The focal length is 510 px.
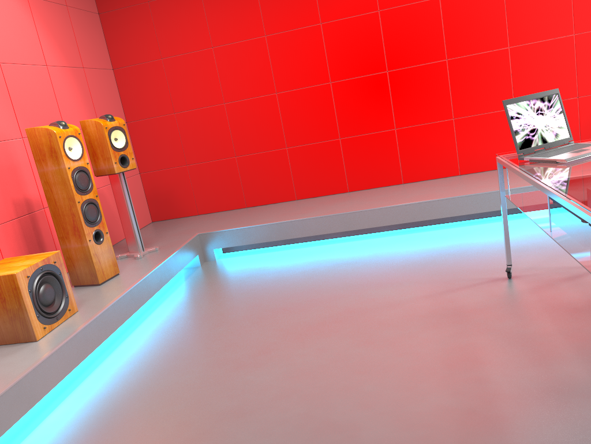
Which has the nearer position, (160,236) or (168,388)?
(168,388)

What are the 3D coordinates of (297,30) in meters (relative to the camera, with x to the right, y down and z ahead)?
(0.02, -1.66, 4.47)

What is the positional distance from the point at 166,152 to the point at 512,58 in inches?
126

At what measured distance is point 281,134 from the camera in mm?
4719

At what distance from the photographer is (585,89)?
422 centimetres

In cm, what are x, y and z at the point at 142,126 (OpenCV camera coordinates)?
(-147, -92, 491)

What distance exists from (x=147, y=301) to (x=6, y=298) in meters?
0.92

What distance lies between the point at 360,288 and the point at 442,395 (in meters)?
1.22

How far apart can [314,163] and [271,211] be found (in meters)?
0.61

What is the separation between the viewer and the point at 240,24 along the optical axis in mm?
4530

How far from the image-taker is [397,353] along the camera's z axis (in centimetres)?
226

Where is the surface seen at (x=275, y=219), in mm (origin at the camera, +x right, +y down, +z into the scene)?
(-163, -17, 4196)

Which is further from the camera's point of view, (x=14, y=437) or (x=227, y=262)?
(x=227, y=262)

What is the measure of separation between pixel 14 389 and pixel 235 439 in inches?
38.2

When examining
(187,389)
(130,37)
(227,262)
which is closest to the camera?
(187,389)

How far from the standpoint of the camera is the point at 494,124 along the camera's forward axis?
4.40m

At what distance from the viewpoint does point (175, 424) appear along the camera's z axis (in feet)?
6.74

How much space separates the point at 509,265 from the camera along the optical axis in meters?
2.81

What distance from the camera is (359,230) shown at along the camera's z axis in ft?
13.8

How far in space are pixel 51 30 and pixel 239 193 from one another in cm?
206

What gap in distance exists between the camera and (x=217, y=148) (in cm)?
485

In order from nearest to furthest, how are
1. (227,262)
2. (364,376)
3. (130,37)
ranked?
(364,376), (227,262), (130,37)

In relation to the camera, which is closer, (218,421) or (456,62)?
(218,421)
